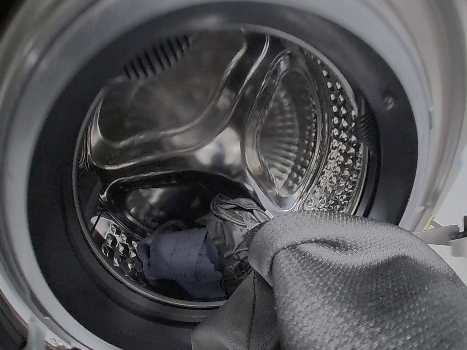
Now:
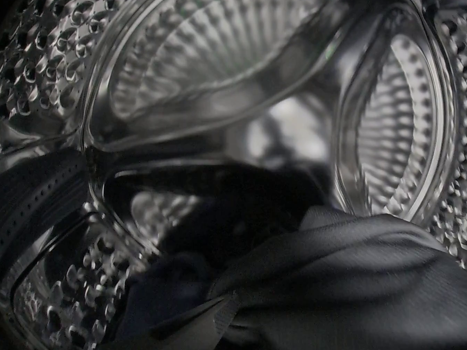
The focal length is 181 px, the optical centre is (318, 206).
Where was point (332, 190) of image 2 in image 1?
[244, 175]
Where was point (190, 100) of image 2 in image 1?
[164, 139]
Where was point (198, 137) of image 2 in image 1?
[171, 158]
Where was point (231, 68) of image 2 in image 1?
[184, 120]
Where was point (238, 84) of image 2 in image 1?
[189, 129]
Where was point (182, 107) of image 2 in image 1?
[160, 143]
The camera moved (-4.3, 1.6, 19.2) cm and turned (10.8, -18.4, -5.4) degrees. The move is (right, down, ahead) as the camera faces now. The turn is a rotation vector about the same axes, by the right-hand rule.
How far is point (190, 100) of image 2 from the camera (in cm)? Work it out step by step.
Same point in image 1: (164, 139)
Lens distortion: too large to triangulate
Depth by eye: about 12.5 cm
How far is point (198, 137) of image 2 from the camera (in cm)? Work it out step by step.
Same point in image 1: (171, 158)
Lens distortion: too large to triangulate
Depth by eye: about 14.0 cm
